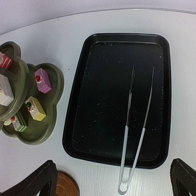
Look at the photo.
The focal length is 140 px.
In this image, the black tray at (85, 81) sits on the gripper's left.
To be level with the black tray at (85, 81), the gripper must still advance 11.4 inches.
